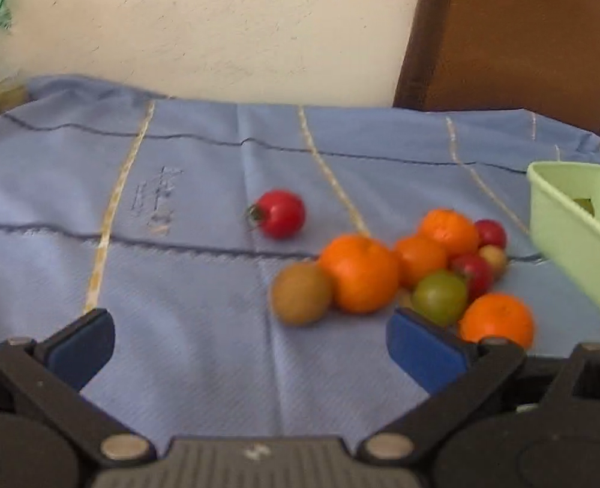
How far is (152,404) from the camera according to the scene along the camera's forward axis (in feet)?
0.510

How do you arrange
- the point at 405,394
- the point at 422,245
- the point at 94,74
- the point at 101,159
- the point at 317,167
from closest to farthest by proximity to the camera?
1. the point at 405,394
2. the point at 422,245
3. the point at 101,159
4. the point at 317,167
5. the point at 94,74

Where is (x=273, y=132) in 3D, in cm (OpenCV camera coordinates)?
(-2.4, -10.4, 41.0)

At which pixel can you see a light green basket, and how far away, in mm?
(593, 240), 246 mm

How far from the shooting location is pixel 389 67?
0.466 m

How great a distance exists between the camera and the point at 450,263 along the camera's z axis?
238 mm

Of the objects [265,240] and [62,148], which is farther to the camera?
[62,148]

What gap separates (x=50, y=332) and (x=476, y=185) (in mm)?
357

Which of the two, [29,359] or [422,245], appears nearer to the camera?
[29,359]

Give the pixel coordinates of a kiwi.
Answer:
(302, 295)

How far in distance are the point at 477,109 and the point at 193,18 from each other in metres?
0.343

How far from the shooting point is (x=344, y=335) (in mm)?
206

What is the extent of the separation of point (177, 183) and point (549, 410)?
27.2cm

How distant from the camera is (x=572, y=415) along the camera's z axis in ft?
0.212

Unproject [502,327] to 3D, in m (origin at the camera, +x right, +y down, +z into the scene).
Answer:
(0.095, 0.040, 0.191)

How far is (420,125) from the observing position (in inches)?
17.45

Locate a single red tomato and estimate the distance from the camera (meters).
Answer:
(278, 213), 0.249 meters

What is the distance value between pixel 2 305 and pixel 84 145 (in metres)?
0.185

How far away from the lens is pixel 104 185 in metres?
0.274

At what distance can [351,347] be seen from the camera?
20.1 cm
